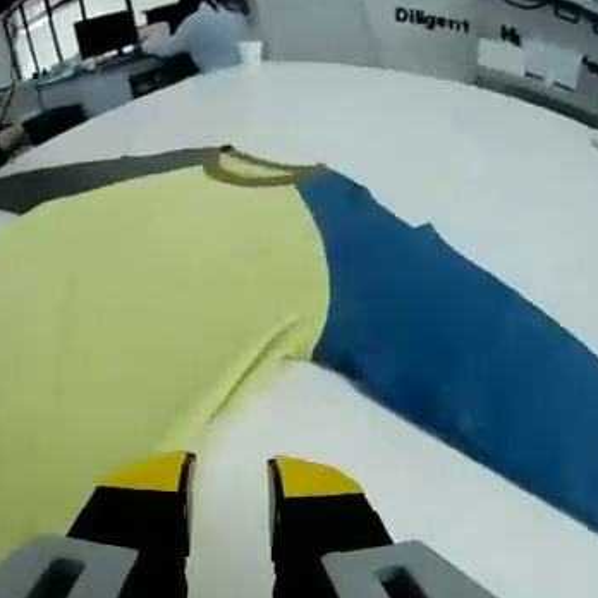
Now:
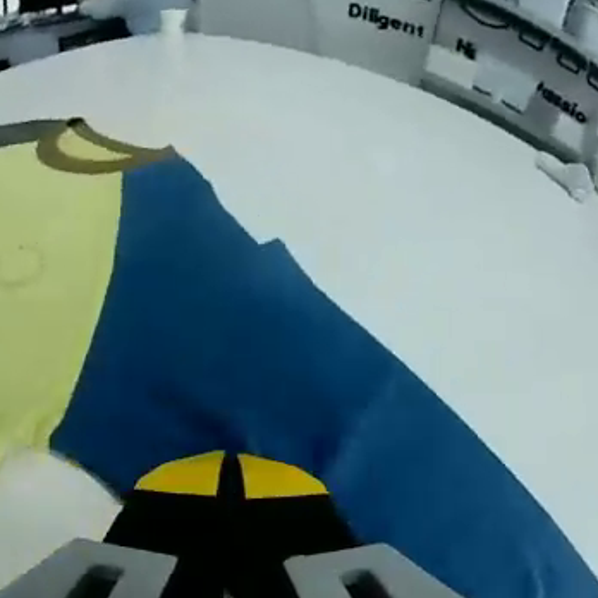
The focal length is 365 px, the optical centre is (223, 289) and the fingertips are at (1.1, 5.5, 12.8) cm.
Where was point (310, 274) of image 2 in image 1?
[451, 244]
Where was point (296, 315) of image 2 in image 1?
[460, 274]
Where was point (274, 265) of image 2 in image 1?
[429, 240]
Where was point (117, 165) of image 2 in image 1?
[286, 179]
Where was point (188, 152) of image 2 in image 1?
[333, 166]
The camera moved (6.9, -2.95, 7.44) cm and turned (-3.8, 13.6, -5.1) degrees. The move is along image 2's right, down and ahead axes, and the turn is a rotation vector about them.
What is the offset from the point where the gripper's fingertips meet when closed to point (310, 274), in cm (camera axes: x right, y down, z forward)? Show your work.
Same point in image 1: (451, 244)
Lens distortion: too large to triangulate
Estimated depth ≈ 18.9 cm
Right of the camera = (x − centre x) × depth / focal length = (310 − 223) × 18.9 / 365 = 4.5 cm
Down from the camera = (y − centre y) × depth / focal length = (274 − 289) × 18.9 / 365 = -0.8 cm
From the fingertips = (right, down, depth) − fingertips = (4.5, -0.8, 18.9) − (1.1, 5.5, 12.8) = (3.4, -6.3, 6.1) cm
If I closed now, would that point be between the fingertips? no
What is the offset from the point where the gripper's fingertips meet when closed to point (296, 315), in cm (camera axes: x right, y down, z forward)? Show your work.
Same point in image 1: (460, 274)
Lens distortion: too large to triangulate
Estimated depth ≈ 16.7 cm
Right of the camera = (x − centre x) × depth / focal length = (296 − 223) × 16.7 / 365 = 3.3 cm
Down from the camera = (y − centre y) × depth / focal length = (315 − 289) × 16.7 / 365 = 1.2 cm
From the fingertips = (right, down, depth) − fingertips = (3.3, 1.2, 16.7) − (1.1, 5.5, 12.8) = (2.2, -4.3, 3.9) cm
If I closed now, would that point be between the fingertips? no
